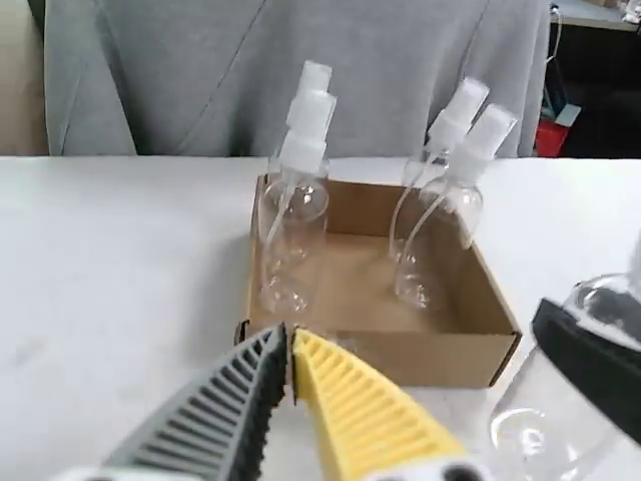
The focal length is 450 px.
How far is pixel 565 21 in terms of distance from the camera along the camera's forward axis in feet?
7.006

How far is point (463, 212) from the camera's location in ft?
1.007

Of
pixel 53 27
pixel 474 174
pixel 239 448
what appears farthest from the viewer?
pixel 53 27

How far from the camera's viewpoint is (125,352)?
30.6 cm

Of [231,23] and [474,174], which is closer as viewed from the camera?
[474,174]

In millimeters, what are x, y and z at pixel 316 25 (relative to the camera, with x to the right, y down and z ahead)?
(-5, -213, 448)

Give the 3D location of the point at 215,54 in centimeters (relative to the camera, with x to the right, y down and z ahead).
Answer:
(-10.9, -19.1, 46.5)

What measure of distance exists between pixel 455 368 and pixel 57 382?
9.83 inches

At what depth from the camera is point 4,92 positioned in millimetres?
737

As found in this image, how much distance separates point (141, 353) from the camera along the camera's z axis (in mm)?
306

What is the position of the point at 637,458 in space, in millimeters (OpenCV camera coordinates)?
(189, 130, 268)

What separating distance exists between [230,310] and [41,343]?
0.415 ft

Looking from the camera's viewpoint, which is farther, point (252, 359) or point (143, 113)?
point (143, 113)

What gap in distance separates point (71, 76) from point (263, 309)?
0.337 metres

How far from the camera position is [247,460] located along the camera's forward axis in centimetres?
8.7

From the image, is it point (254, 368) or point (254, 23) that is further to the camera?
point (254, 23)

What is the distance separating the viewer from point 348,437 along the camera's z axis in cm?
9.0

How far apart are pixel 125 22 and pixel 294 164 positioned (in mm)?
287

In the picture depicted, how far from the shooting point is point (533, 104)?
60.1cm

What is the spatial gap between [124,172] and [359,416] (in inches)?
18.31

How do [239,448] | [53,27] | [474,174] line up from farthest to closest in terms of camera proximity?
[53,27]
[474,174]
[239,448]

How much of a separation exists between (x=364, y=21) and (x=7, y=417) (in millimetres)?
439

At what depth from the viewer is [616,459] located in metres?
0.267
